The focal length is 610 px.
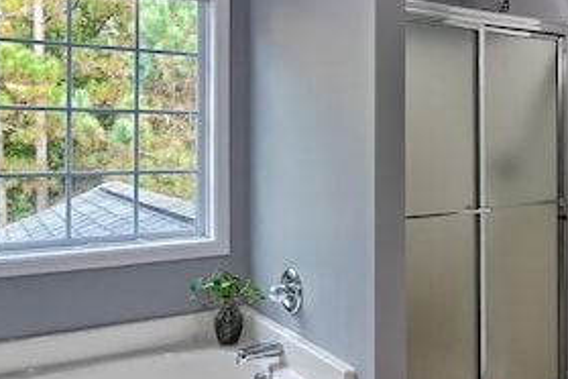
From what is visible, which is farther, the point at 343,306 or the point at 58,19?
the point at 58,19

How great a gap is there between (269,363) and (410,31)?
1.40 meters

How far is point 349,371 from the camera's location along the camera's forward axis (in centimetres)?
201

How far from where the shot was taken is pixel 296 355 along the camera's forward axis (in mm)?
2317

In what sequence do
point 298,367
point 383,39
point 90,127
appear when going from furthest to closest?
point 90,127 > point 298,367 > point 383,39

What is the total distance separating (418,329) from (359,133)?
0.91 meters

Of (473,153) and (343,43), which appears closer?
(343,43)

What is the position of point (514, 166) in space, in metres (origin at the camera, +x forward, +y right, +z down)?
(2.59, 1.03, -0.10)

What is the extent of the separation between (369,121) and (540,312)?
142 cm

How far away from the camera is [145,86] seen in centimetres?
281

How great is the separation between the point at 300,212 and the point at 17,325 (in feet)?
3.82

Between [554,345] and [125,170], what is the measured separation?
82.9 inches

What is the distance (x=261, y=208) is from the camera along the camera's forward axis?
274 cm

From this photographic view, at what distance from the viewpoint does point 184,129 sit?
287cm

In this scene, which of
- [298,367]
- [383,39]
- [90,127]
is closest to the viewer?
[383,39]

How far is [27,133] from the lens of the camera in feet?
8.64

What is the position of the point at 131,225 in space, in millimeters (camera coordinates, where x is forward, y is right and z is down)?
(2806, -642, 155)

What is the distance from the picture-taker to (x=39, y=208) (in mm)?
2668

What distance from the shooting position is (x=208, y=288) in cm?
274

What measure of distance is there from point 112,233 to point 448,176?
4.77 ft

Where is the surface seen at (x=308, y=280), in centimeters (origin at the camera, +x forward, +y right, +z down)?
(233, 10, 34)

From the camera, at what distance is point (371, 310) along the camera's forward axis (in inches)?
76.1

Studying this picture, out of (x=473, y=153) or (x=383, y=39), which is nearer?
(x=383, y=39)
